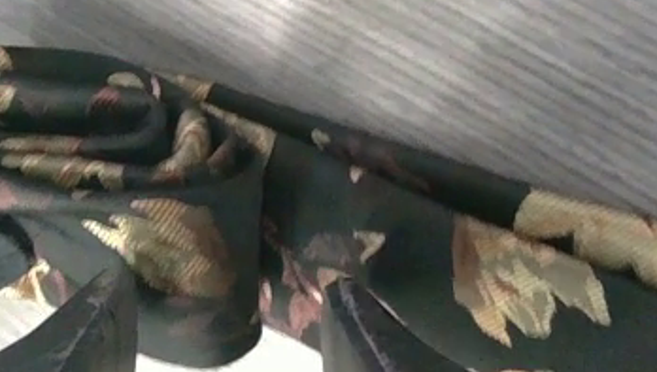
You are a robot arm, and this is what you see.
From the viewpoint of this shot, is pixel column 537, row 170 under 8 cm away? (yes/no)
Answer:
No.
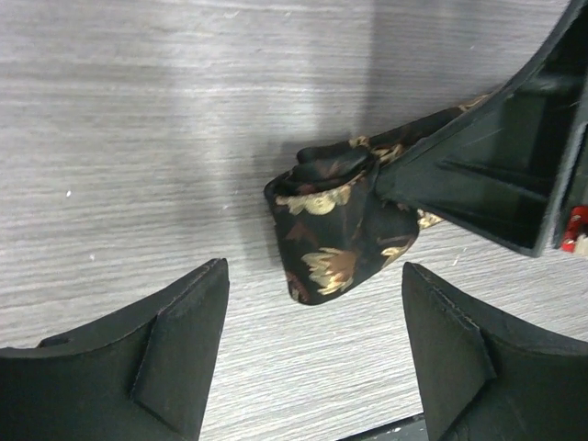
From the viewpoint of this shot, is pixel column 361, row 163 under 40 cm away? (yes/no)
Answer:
Yes.
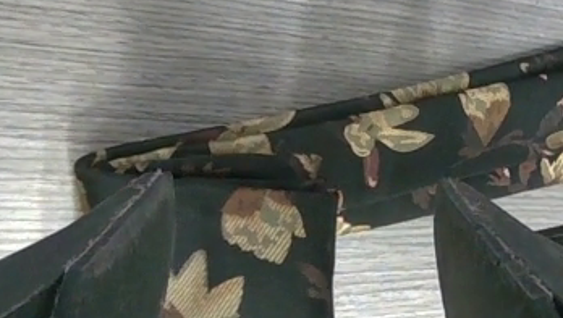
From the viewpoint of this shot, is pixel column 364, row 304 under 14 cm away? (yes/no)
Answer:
No.
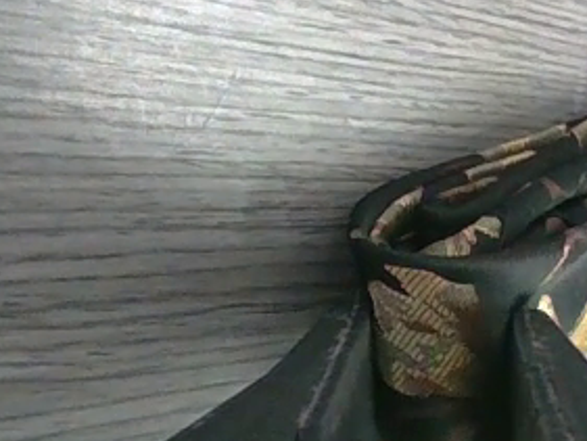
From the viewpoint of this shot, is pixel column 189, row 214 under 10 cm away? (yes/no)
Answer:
No.
